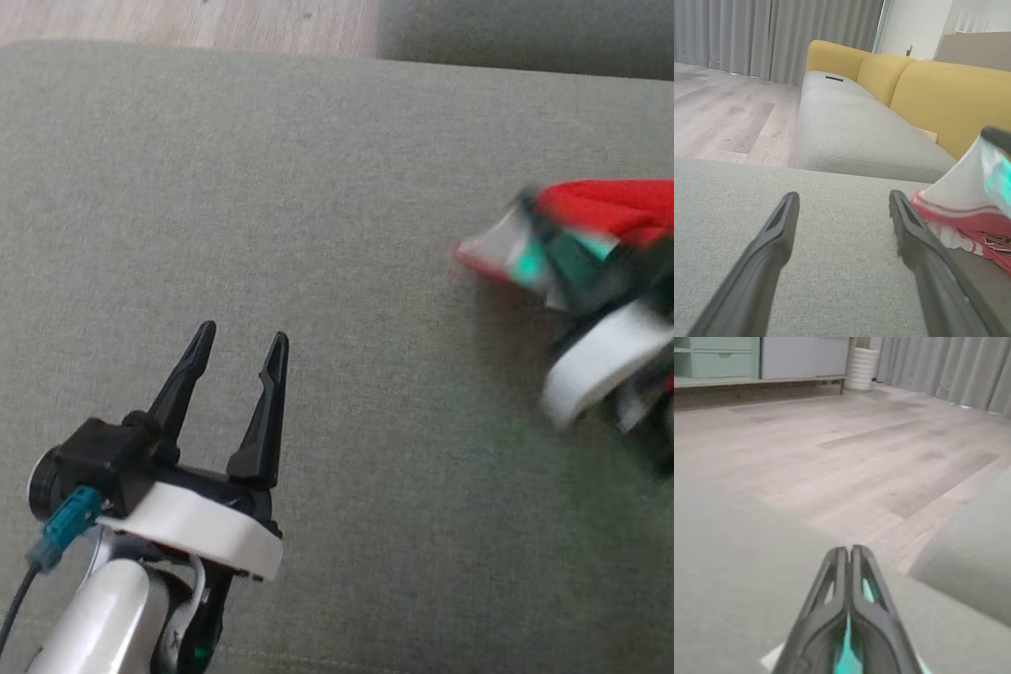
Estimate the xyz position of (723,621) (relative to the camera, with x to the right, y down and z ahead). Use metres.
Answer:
(-0.098, 0.096, 0.288)

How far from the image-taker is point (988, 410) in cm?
351.2

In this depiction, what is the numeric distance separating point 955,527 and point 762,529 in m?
0.325

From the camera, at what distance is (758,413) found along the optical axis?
7.446 feet

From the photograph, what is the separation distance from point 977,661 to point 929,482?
1.411m

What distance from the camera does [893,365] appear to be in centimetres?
395.2

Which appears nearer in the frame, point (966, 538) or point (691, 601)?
point (691, 601)

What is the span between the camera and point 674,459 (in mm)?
1503

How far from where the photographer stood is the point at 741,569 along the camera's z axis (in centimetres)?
35.7

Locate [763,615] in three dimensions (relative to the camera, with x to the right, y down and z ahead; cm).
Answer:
(-6.9, 9.5, 30.2)

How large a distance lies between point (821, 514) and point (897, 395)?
8.561ft

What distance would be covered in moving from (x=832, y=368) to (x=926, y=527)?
203.0 cm

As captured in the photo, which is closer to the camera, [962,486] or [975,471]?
[962,486]

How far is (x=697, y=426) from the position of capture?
1912 millimetres

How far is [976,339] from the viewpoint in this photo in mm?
3388

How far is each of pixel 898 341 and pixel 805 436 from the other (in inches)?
94.61

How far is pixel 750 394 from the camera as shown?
271.5 cm

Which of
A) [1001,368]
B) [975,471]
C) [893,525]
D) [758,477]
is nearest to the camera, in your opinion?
[893,525]

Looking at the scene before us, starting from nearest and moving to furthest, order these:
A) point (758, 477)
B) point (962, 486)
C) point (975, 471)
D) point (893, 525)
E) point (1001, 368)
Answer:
point (893, 525), point (758, 477), point (962, 486), point (975, 471), point (1001, 368)

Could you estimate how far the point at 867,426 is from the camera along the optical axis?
7.846 ft

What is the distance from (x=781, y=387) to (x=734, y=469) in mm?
1839

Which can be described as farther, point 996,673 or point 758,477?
point 758,477

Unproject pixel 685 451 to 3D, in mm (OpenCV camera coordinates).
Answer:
(-692, -238, 1591)
